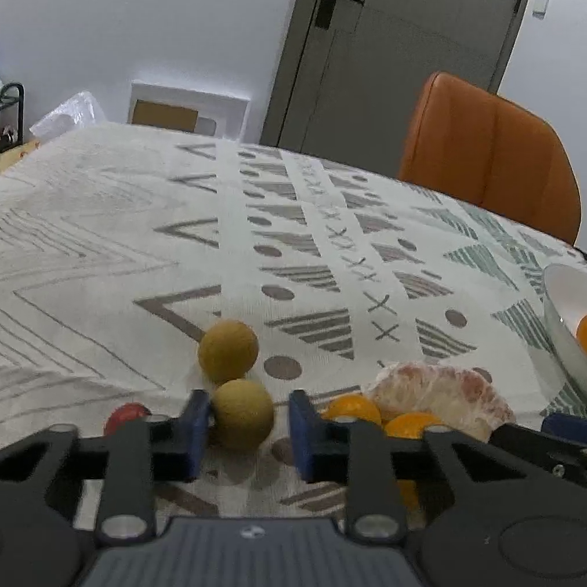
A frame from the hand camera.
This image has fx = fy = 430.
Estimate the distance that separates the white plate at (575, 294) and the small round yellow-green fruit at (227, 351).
32.5 centimetres.
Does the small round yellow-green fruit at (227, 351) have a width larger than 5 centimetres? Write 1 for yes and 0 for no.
0
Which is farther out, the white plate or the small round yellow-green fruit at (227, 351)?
The white plate.
